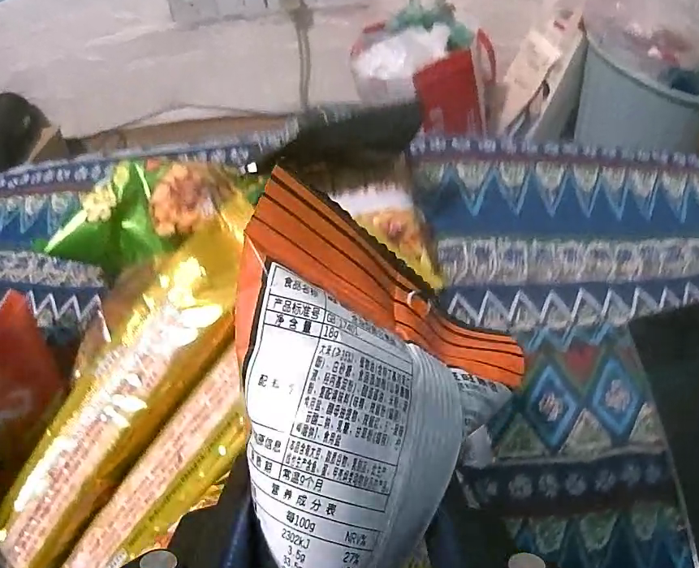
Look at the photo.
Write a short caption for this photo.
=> Snack packets on patterned fabric
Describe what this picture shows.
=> A packet with a printed label is held up in front of other shiny food packages lying on a patterned cloth, with a bin and bags against a pale wall behind.
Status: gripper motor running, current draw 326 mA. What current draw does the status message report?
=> 326 mA
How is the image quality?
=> The photo is somewhat soft and grainy, with bright glare on the shiny wrappers.
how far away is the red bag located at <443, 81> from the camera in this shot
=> Close to 25 in.
